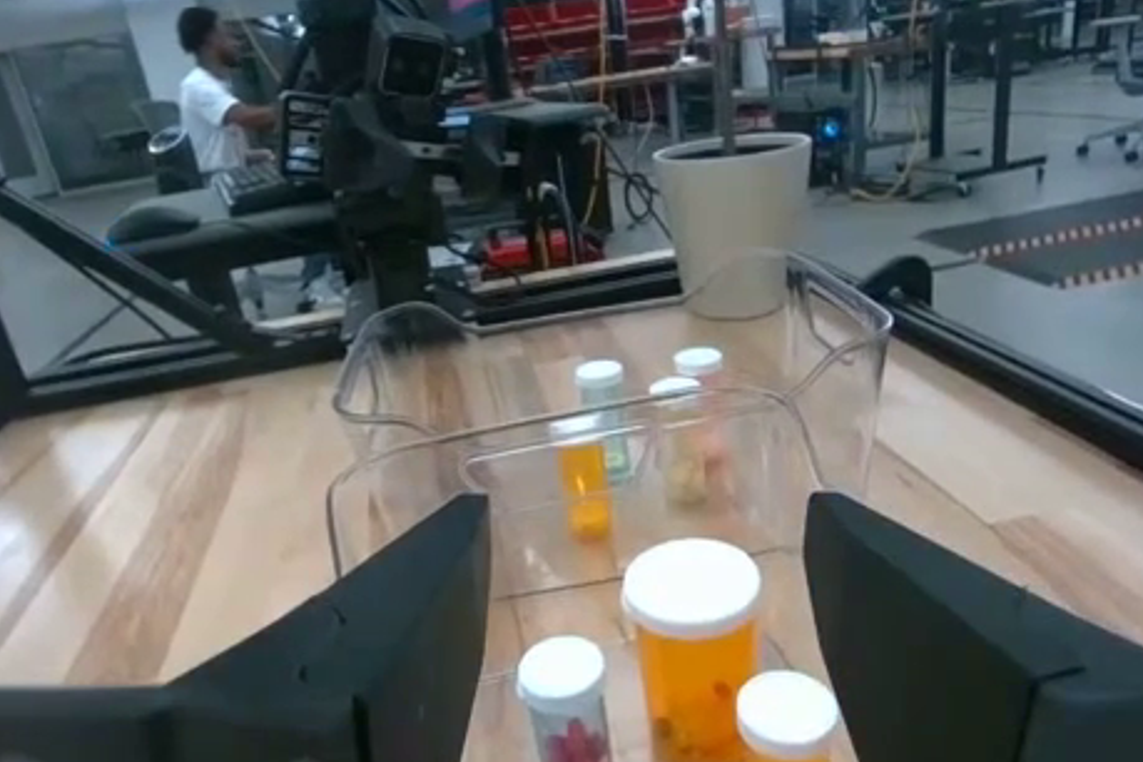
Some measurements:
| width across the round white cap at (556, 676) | 2.7 cm |
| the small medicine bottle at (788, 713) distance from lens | 21.8 cm |
